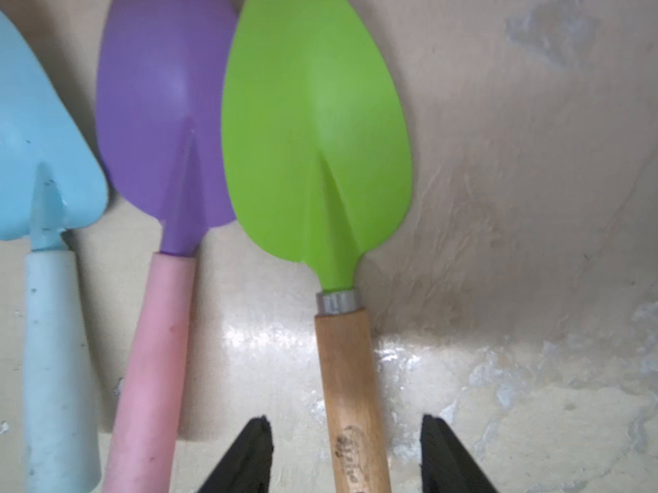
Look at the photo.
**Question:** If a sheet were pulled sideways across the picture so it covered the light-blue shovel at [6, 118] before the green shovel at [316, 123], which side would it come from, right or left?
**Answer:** left

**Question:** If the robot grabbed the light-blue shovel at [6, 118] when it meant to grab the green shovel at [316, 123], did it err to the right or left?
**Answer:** left

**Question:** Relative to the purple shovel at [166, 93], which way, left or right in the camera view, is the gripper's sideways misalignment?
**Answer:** right

